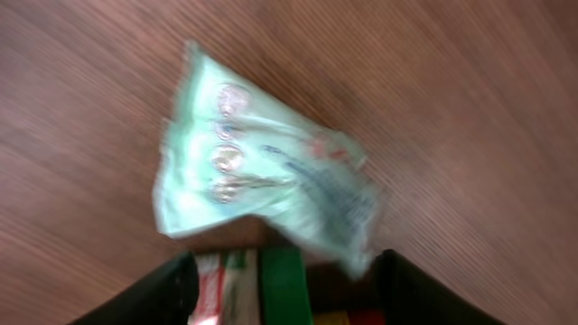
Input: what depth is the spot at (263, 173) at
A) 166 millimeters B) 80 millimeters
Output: A
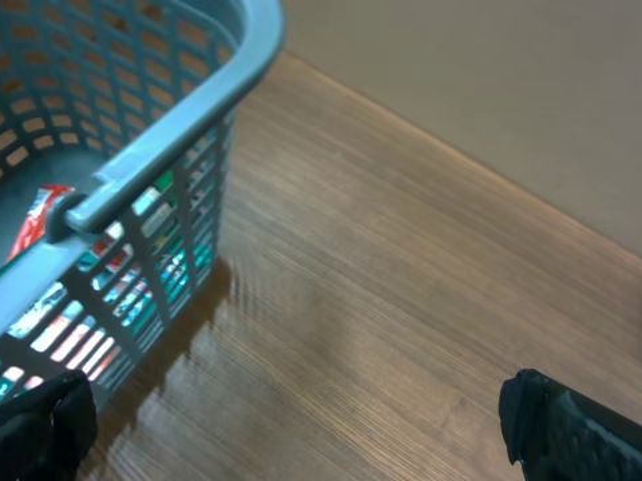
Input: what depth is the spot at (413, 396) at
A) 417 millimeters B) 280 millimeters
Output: A
